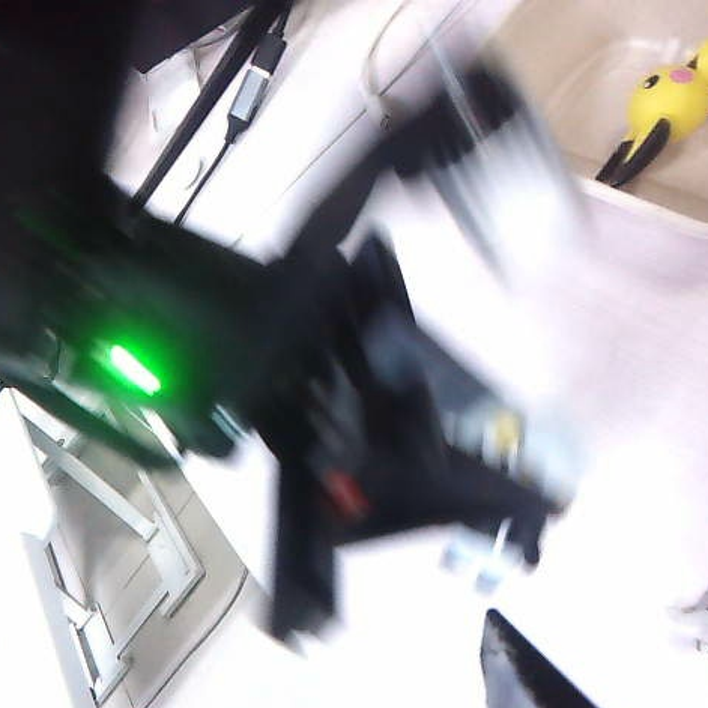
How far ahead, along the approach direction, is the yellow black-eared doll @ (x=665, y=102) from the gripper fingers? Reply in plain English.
Roughly 23.7 centimeters.
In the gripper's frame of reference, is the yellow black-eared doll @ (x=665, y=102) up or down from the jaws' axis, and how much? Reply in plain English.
Estimate: 2.4 centimeters up.
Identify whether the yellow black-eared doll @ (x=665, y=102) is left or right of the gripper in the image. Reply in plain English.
right
